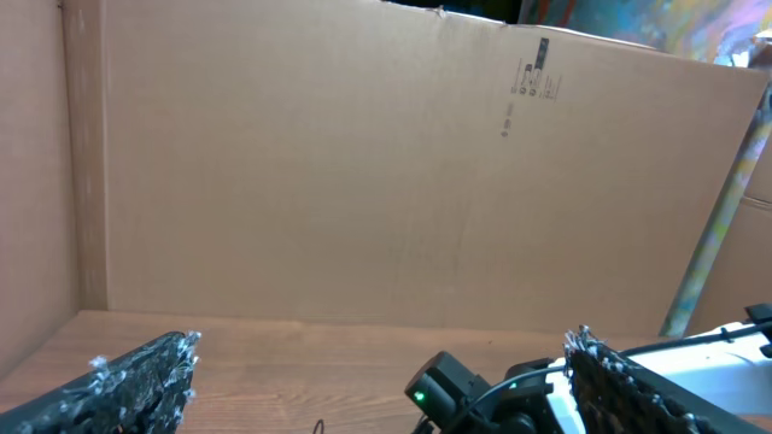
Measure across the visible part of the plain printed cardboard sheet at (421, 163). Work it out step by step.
Real span ≈ 152.4 cm
Opposite edges: (82, 147), (723, 178)
Span in the image = sqrt((723 - 82)^2 + (178 - 147)^2) = 642 px
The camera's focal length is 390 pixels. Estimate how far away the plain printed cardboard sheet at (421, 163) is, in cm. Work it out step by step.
Distance from the camera = focal length * real span / span in the image = 390 * 152.4 / 642 = 92.6 cm
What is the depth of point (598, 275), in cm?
105.7
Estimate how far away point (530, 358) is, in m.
0.953
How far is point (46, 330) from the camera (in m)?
0.798
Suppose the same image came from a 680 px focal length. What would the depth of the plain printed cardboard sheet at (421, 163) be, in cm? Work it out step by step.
Distance from the camera = focal length * real span / span in the image = 680 * 152.4 / 642 = 161.4 cm
